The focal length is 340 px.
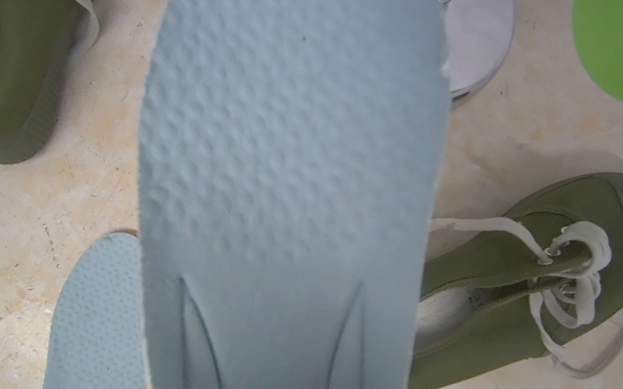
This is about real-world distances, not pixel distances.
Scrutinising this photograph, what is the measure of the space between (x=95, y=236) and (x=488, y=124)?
33.4cm

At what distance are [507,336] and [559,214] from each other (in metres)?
0.084

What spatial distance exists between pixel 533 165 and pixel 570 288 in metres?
0.106

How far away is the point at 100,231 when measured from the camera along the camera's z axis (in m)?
0.252

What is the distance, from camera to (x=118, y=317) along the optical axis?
0.808 ft

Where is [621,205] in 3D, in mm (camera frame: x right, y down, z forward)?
(222, 8, 272)

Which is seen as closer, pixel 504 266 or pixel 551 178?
pixel 504 266

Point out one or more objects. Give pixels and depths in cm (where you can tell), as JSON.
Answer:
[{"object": "insole", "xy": [288, 137]}, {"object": "metal stand", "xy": [477, 33], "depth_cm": 28.8}]

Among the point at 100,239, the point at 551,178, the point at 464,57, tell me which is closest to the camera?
the point at 100,239

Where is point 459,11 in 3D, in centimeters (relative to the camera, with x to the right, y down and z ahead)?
(11.3, -13.1, 28.8)

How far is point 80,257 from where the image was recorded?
0.808 ft

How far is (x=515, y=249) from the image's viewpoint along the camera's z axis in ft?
0.760

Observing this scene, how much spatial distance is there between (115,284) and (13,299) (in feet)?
0.262

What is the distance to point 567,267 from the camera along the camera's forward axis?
20.7 cm

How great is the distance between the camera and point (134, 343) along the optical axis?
0.799 ft

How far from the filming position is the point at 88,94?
0.262m

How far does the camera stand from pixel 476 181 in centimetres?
30.1

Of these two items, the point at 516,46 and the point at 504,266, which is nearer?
the point at 504,266
